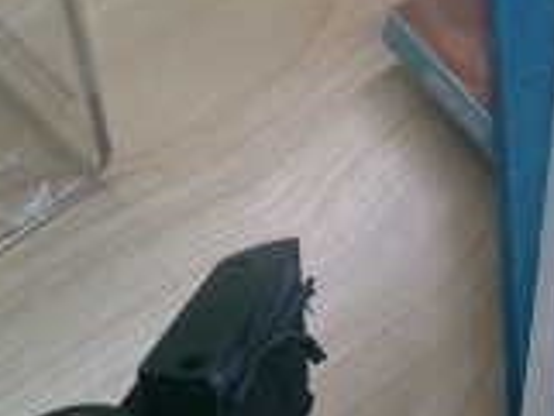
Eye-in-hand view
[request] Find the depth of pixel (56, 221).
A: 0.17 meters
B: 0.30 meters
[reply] A
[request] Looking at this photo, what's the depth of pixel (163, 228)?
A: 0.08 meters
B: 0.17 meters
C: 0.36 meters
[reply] B
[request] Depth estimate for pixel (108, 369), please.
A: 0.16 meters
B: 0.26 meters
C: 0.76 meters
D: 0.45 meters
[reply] A
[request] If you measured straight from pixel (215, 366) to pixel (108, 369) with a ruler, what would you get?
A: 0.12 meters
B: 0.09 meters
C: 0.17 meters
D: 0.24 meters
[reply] B
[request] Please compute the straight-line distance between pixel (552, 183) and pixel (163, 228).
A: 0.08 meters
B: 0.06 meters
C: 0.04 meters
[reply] A
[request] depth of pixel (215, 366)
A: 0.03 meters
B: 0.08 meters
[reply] B
